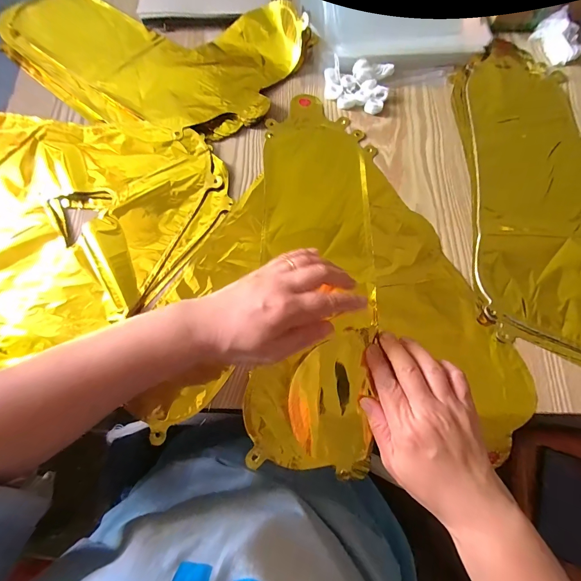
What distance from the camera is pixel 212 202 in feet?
1.195

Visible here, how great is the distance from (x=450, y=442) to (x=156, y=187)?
0.393 meters

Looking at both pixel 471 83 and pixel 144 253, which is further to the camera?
pixel 471 83

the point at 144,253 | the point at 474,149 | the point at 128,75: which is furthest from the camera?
the point at 128,75

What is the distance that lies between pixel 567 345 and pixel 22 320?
56.4 cm

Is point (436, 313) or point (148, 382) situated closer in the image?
point (148, 382)

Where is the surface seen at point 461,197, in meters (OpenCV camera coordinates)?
(0.202, -0.111, 0.362)

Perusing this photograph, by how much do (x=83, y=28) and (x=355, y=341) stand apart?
24.26 inches

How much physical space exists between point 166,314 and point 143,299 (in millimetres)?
101

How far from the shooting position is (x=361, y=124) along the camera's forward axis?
396mm

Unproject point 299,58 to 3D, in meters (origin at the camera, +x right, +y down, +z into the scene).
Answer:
(0.012, -0.318, 0.412)

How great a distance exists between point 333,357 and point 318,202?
0.599ft

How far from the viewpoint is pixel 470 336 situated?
31.7 cm

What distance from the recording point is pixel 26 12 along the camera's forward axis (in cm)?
46.8

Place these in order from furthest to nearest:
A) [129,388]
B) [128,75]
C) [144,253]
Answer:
[128,75], [144,253], [129,388]

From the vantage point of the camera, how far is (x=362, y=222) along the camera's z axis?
35.3cm

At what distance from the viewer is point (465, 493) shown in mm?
237

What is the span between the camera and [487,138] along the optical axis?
379 millimetres

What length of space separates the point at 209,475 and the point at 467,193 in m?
0.427

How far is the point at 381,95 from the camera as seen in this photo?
1.296 ft

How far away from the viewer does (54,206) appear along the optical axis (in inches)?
14.52

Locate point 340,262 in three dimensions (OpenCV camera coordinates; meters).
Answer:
(0.055, -0.031, 0.335)

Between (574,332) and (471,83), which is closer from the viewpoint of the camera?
(574,332)
